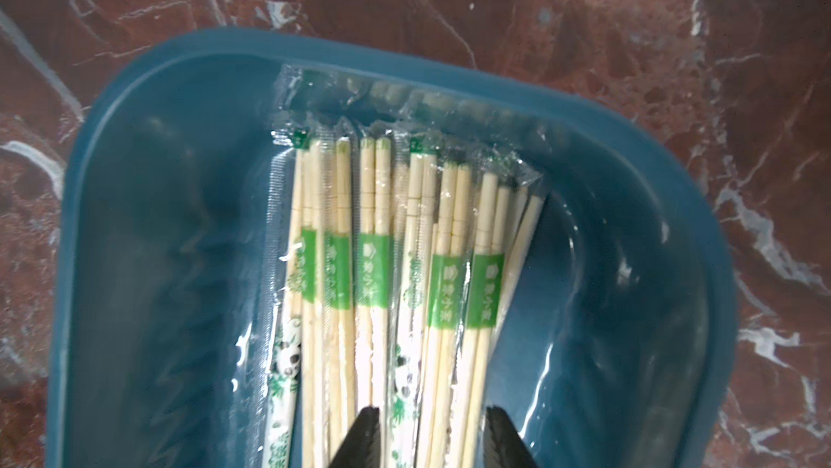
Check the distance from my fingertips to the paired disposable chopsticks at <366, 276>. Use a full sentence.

The Euclidean distance from the gripper fingertips to the paired disposable chopsticks at <366, 276> is 6.0 centimeters.

